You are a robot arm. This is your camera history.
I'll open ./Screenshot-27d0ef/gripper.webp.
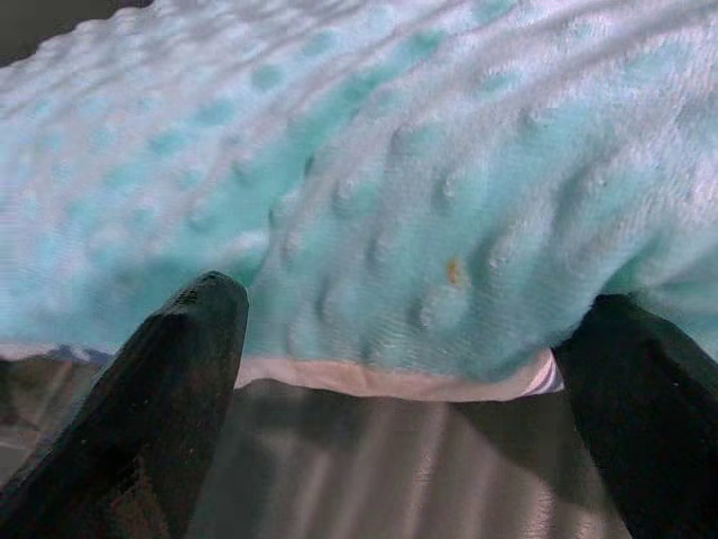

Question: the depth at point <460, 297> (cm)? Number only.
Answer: 9.0

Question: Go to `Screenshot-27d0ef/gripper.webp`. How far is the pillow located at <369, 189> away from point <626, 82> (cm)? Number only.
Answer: 5.4

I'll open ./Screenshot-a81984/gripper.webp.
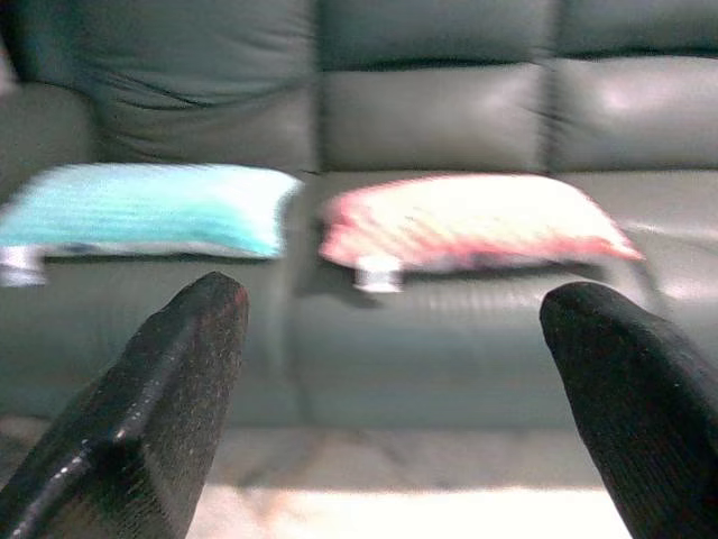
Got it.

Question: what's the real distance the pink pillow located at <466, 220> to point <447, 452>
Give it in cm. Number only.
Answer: 51.0

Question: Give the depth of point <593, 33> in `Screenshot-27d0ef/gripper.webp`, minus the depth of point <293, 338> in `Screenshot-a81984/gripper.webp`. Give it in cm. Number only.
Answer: -55.5

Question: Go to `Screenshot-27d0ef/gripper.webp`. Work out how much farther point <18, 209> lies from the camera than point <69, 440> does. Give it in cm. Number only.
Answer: 8.9

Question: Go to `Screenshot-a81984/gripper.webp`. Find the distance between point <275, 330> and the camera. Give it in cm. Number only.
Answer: 64.6

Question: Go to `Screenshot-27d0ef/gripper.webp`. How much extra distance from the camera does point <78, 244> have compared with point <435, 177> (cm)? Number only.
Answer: 4.0

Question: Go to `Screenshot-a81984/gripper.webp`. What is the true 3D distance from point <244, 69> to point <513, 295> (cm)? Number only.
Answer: 71.9

